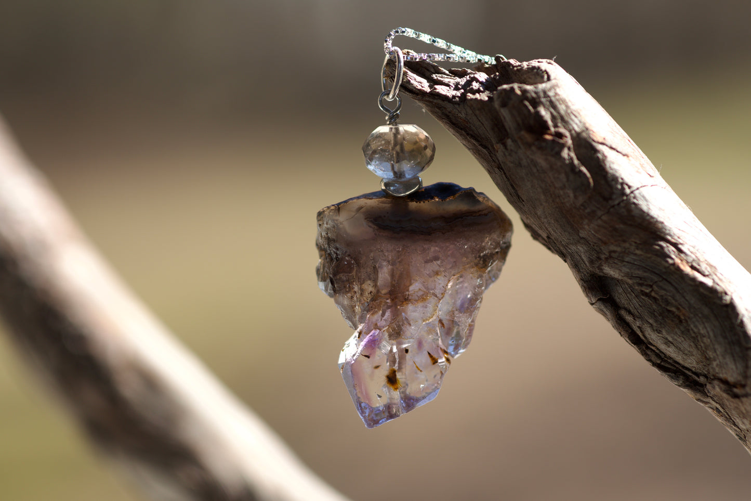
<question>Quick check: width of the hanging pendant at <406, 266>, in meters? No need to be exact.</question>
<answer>Maybe 0.02 m.</answer>
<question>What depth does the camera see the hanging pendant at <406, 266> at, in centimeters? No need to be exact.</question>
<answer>11 cm, roughly.</answer>
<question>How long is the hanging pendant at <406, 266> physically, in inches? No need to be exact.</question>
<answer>2 in end to end.</answer>
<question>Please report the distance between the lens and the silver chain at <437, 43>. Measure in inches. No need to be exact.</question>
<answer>The silver chain at <437, 43> sits about 4 in away.</answer>
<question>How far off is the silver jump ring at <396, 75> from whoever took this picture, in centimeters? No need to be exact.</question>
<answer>Its depth is about 10 cm.</answer>
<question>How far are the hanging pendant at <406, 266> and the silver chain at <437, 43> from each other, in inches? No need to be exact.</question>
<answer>Approximately 1 in.</answer>
